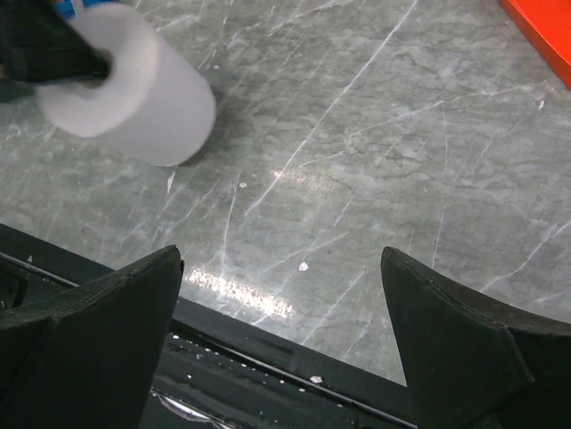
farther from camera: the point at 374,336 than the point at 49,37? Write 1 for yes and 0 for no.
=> 1
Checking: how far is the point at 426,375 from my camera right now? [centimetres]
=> Roughly 10.0 cm
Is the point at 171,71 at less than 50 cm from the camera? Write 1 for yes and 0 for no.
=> 1
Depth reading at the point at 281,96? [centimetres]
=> Roughly 37.4 cm
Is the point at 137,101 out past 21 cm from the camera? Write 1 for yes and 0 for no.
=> 1
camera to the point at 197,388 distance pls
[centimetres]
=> Roughly 35.6 cm
